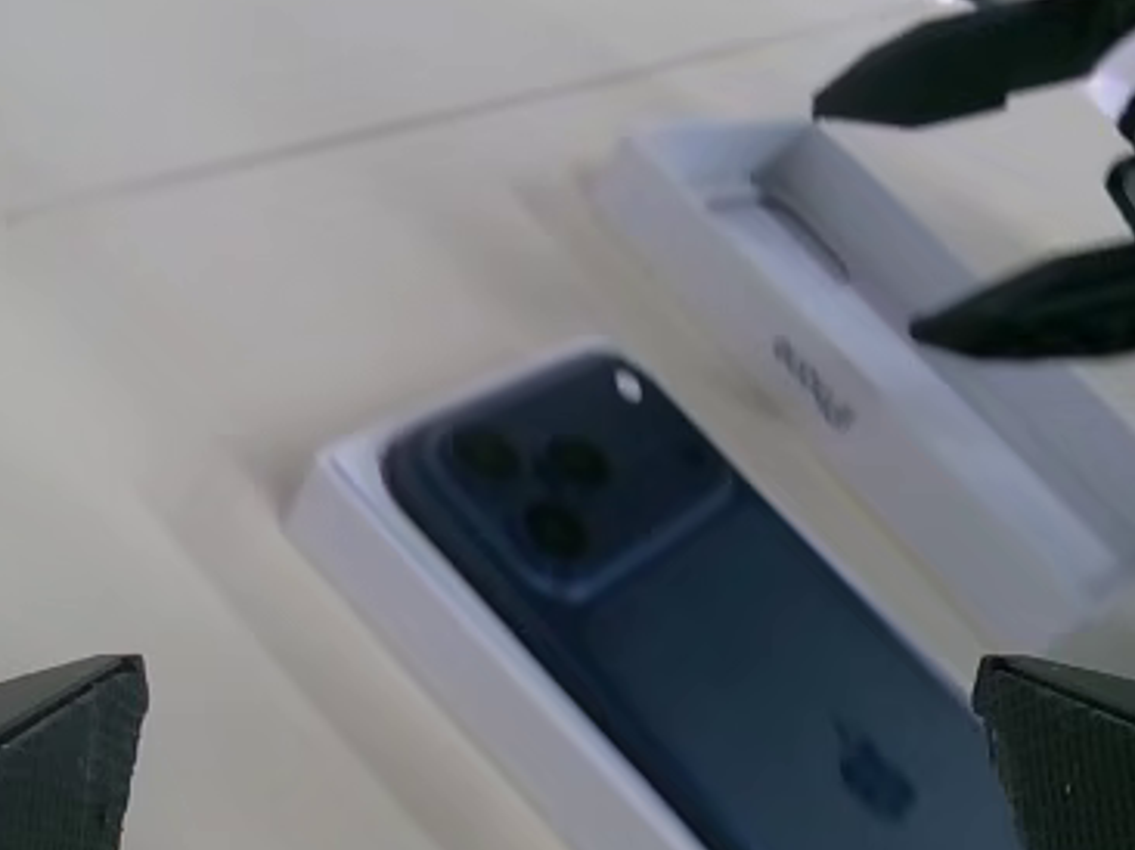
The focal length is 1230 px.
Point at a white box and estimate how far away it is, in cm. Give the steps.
Position in the image: (1049, 544)
Edge pixels: (690, 125), (1119, 595)
Apparent size = √((1119 − 690)² + (595 − 125)²) = 636 px
True size ≈ 18.1 cm
Distance = focal length × true size ÷ apparent size = 1230 × 18.1 ÷ 636 = 35.0 cm
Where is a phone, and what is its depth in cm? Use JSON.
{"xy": [807, 746], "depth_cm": 21.9}
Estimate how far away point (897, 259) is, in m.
0.378
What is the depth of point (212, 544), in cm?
21.9
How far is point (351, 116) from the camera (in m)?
0.325
